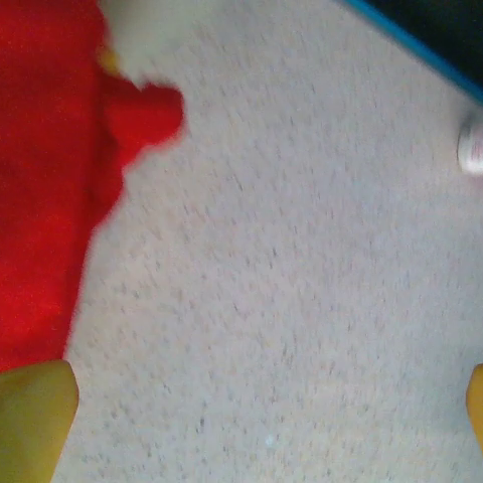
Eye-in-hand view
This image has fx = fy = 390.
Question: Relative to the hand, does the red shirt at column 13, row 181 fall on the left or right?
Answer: It's left for the red shirt at column 13, row 181.

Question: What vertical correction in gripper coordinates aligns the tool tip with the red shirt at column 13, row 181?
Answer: Shift 0.031 meters up.

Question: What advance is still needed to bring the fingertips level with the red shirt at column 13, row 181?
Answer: Something like 0.058 meters.

